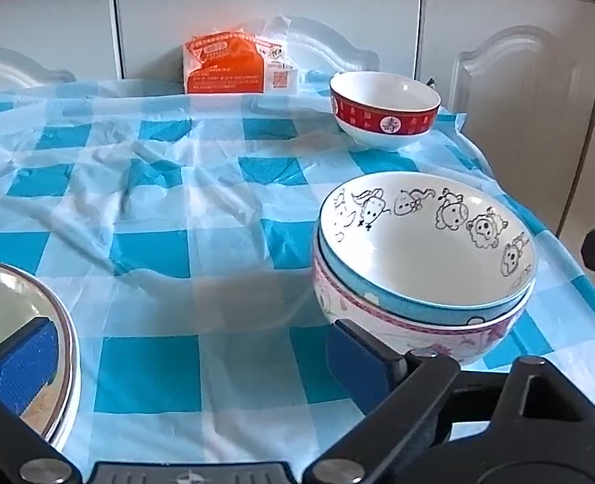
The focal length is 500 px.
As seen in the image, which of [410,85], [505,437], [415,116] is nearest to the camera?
[505,437]

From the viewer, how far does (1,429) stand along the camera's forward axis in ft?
0.207

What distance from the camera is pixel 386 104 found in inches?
19.95

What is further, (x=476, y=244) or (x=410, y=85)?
(x=410, y=85)

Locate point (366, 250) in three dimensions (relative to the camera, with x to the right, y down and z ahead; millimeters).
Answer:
(42, 5, 303)

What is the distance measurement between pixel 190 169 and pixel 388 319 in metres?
0.251

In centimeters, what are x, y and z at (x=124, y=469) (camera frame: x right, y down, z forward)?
(-2.2, 3.1, 6.0)

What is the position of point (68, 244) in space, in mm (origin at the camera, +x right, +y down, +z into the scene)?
(-160, 3, 327)

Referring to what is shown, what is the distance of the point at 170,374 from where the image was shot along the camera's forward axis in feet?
0.822

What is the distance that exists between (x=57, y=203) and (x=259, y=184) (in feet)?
0.538

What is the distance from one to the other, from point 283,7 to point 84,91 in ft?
0.860

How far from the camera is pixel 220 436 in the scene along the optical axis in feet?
0.737

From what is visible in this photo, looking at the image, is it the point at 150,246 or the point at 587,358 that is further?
the point at 150,246

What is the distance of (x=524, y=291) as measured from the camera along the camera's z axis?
0.221 m

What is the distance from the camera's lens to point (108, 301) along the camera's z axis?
28.8 cm

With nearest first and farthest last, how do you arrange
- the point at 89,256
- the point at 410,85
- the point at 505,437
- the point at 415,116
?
the point at 505,437 → the point at 89,256 → the point at 415,116 → the point at 410,85

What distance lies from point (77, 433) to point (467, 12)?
0.676 m

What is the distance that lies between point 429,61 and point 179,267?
504 millimetres

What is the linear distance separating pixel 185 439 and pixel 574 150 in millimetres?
870

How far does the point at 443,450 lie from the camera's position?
6.8 centimetres

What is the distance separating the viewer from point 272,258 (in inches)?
13.17

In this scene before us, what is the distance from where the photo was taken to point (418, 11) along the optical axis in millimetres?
609

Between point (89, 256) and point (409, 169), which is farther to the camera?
point (409, 169)
